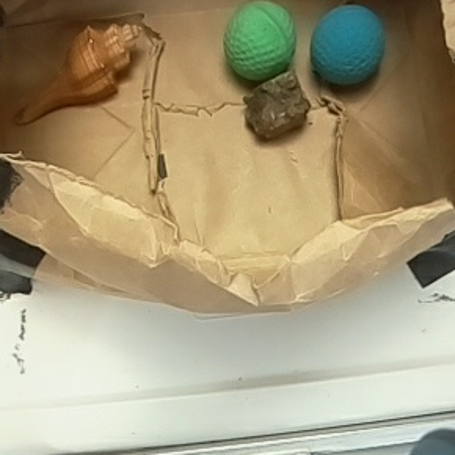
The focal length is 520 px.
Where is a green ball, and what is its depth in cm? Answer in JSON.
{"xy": [259, 40], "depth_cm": 27.8}
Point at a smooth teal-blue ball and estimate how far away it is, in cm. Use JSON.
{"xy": [350, 44], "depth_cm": 27.8}
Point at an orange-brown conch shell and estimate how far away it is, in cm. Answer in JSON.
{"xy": [87, 66], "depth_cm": 28.0}
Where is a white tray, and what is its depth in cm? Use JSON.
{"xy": [232, 367], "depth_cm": 29.9}
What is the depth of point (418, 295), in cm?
30.0
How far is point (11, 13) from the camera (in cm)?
29.9
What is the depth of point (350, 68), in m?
0.284
